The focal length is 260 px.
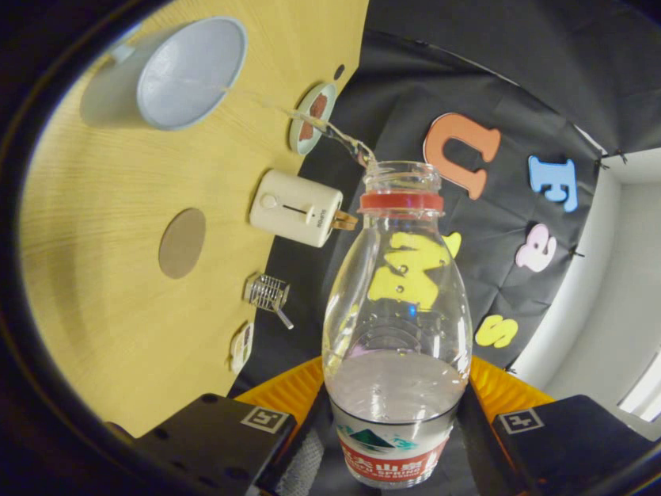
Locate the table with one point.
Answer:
(119, 335)

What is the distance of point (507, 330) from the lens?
1.009 meters

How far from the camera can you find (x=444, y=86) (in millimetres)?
714

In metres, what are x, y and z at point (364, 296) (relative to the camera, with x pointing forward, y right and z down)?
(0.087, 0.011, 0.019)

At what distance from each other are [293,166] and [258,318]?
61.4 centimetres

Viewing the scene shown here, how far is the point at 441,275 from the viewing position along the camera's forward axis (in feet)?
0.272

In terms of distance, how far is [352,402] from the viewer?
0.082 m

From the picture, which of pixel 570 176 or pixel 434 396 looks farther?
pixel 570 176

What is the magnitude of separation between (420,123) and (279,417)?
0.947m

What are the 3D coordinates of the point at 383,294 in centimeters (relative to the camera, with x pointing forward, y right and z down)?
(8.4, 1.7, 1.8)

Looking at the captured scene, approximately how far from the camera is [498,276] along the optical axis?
0.927 metres

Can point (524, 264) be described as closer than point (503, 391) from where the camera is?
No

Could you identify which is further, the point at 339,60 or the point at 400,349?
the point at 339,60

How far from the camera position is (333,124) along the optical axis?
2.516 feet

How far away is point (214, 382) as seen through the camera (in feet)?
1.714

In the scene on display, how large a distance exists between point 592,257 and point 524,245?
2.663ft

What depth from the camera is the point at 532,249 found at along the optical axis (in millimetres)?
907

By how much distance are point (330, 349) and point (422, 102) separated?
954 mm
